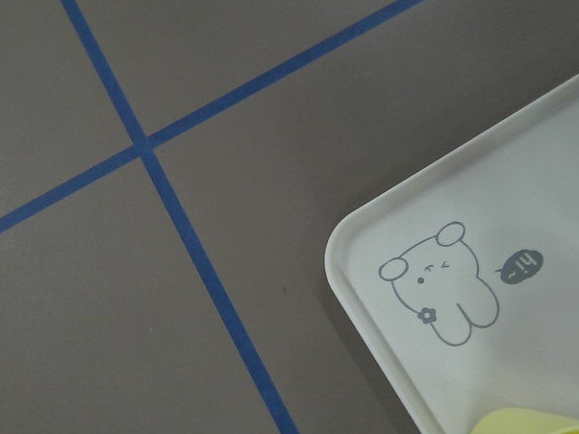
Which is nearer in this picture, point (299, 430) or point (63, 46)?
point (299, 430)

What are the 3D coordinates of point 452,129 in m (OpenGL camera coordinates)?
(0.105, 0.057, -0.287)

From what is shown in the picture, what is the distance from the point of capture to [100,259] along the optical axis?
0.955ft

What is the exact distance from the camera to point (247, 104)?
0.997ft

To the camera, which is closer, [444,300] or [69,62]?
[444,300]

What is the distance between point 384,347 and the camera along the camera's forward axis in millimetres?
260

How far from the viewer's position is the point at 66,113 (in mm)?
315

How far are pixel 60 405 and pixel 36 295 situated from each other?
7.1cm

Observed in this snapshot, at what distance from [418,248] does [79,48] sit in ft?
0.904

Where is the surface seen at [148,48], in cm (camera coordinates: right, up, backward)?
(-10.0, 12.0, -31.9)

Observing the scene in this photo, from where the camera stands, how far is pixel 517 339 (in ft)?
0.842

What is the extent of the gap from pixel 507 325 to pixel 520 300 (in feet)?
0.057

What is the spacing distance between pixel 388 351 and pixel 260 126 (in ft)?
0.540

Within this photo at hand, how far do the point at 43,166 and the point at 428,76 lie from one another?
0.267m

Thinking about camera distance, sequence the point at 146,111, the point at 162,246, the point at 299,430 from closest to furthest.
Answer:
the point at 299,430, the point at 162,246, the point at 146,111

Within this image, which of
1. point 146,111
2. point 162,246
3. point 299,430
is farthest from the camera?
point 146,111

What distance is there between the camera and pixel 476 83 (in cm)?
29.2

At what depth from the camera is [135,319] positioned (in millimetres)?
281

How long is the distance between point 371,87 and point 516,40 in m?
0.101

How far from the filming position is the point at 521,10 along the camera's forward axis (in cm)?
29.9

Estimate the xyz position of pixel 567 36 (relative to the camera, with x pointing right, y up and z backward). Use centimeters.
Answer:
(18.5, 12.0, -29.2)

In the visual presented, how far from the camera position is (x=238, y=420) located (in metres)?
0.264

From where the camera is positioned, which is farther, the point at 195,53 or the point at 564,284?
the point at 195,53
